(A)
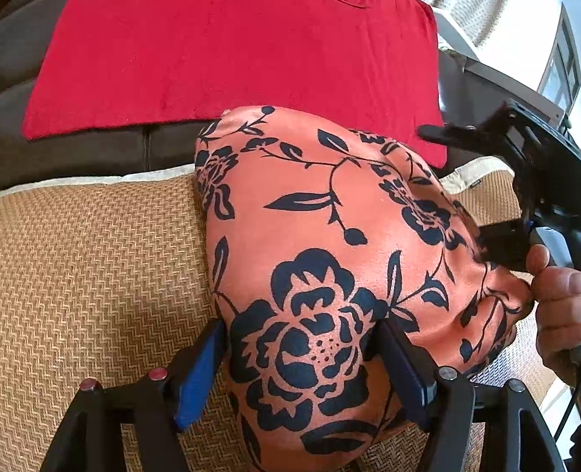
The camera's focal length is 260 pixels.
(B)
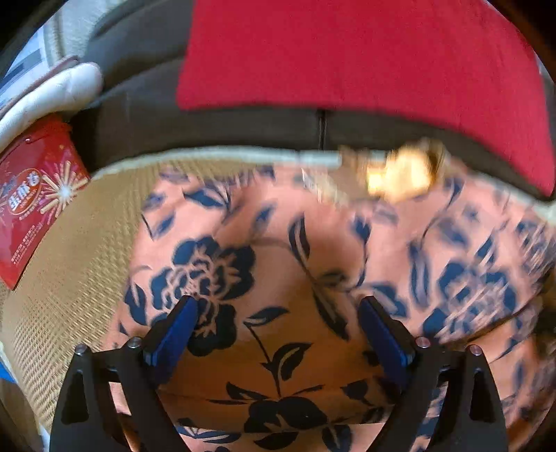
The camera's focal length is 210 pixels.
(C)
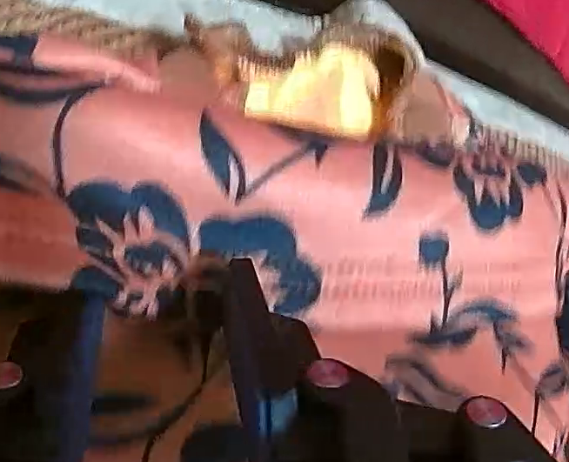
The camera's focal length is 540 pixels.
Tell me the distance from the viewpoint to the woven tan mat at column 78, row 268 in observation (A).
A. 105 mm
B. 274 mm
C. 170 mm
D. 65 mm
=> C. 170 mm
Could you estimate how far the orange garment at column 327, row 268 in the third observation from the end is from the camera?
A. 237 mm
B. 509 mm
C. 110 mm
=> C. 110 mm
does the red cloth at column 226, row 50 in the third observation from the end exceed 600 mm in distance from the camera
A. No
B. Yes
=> A. No
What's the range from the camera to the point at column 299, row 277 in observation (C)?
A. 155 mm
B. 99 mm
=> A. 155 mm
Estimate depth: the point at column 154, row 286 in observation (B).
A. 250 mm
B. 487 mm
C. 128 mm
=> C. 128 mm
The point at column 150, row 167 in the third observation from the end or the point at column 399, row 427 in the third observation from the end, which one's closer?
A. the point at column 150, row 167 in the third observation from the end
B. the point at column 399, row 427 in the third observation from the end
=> B. the point at column 399, row 427 in the third observation from the end
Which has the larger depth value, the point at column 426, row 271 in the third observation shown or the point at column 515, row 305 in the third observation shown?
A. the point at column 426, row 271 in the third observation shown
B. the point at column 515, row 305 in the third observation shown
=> B. the point at column 515, row 305 in the third observation shown
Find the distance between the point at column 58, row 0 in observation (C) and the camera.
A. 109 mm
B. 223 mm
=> B. 223 mm
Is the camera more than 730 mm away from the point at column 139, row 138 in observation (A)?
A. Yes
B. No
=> B. No
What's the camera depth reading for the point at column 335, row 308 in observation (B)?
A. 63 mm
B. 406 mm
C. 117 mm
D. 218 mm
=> C. 117 mm
